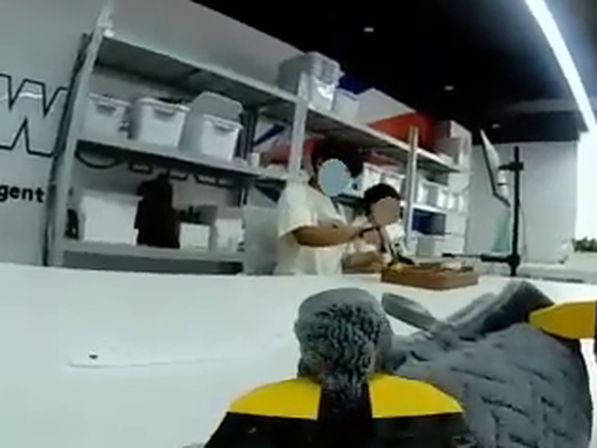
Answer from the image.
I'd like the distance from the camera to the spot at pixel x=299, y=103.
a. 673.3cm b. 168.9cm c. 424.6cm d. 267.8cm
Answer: d
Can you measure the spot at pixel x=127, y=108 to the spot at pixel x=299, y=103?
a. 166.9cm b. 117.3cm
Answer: b
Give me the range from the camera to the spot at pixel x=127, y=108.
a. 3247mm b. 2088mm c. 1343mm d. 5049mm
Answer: b
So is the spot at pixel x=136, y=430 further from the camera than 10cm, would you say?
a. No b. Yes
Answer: b
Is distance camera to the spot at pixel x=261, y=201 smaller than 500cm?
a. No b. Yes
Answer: b
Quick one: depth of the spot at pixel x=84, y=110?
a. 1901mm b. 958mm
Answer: a
